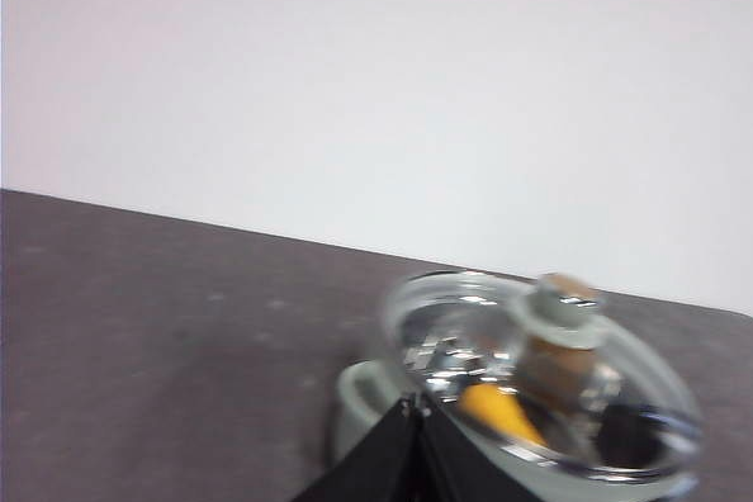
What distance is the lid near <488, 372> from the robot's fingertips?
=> 0.380 m.
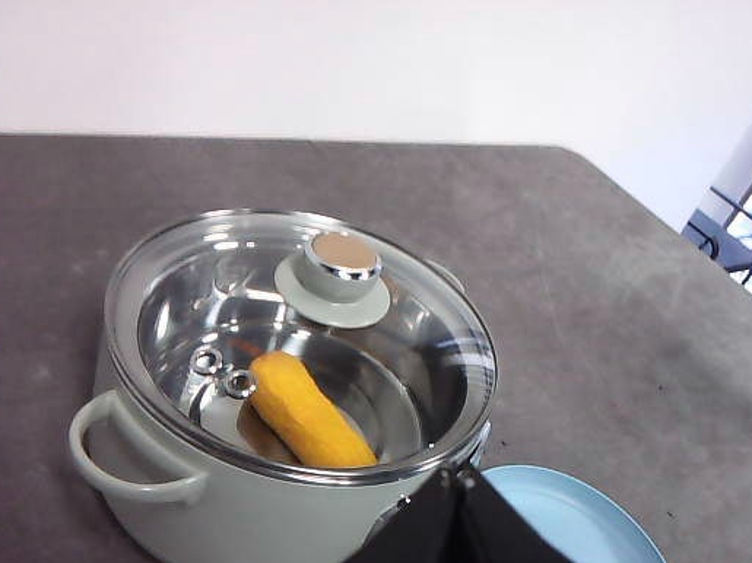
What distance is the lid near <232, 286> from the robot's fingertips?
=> 0.380 m.
